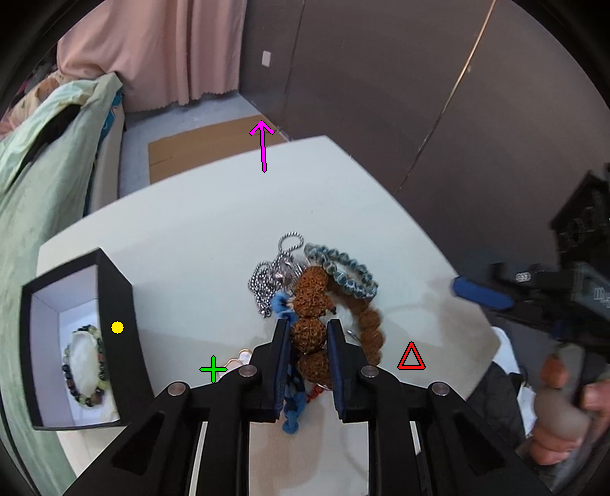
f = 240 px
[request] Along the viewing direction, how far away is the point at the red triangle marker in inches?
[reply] 6.9 inches.
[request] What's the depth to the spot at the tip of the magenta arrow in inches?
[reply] 44.8 inches.
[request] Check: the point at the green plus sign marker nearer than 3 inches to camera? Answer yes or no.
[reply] No.
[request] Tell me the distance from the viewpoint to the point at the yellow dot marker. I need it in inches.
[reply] 4.5 inches.
